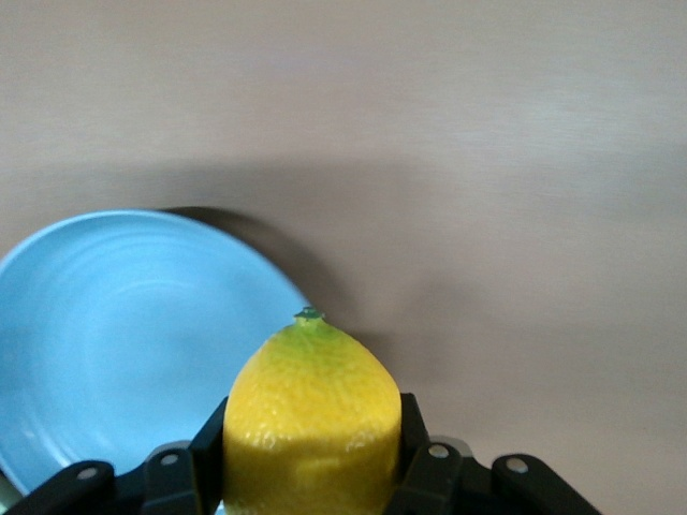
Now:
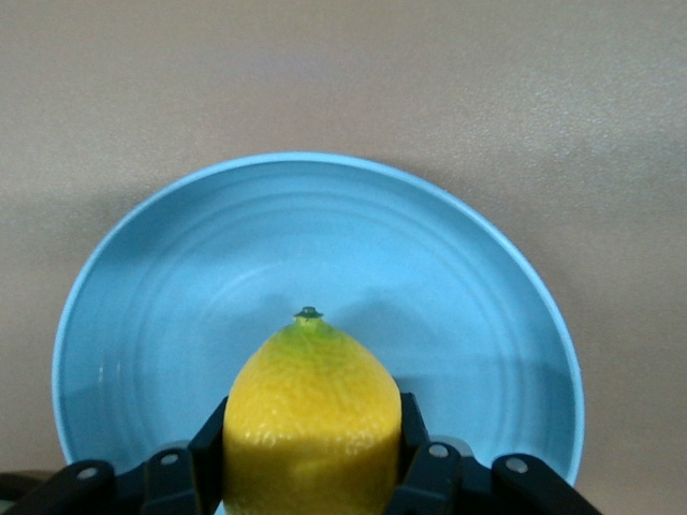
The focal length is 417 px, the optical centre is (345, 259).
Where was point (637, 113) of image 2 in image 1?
[409, 189]
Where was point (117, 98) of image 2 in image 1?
[30, 145]
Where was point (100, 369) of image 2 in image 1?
[9, 351]
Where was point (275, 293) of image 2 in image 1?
[146, 302]
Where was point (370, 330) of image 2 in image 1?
[214, 335]
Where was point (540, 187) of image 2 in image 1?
[341, 237]
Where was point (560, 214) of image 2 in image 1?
[356, 258]
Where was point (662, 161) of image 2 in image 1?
[428, 226]
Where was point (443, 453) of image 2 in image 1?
on the gripper
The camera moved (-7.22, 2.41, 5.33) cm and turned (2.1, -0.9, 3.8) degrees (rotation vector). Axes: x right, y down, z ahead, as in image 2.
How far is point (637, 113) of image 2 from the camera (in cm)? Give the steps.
In image 1: (409, 189)
Lens distortion: small
Corrected for the turn = (409, 189) rotated by (-2.1, 0.9, -3.8) degrees = (411, 200)
Disparity in x = 411 − 637 = -226 px
Pixels from centre = 411 − 345 = 66 px
Depth = (focal length × move right − pixels from centre × move ahead) / disparity = (417 × (-7.22) − 66 × 5.33) / (-226) = (-3010.74 − 351.78) / (-226) = -3362.52 / (-226) = 14.9 cm
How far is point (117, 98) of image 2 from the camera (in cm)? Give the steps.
In image 1: (30, 145)
Lens distortion: small
Corrected for the turn = (30, 145) rotated by (-2.1, 0.9, -3.8) degrees = (37, 183)
Disparity in y = 183 − 98 = 85 px
Pixels from centre = 183 − 259 = -76 px
Depth = (focal length × move down − pixels from centre × move ahead) / disparity = (417 × 2.41 − (-76) × 5.33) / 85 = (1004.97 − (-405.08)) / 85 = 1410.05 / 85 = 16.6 cm
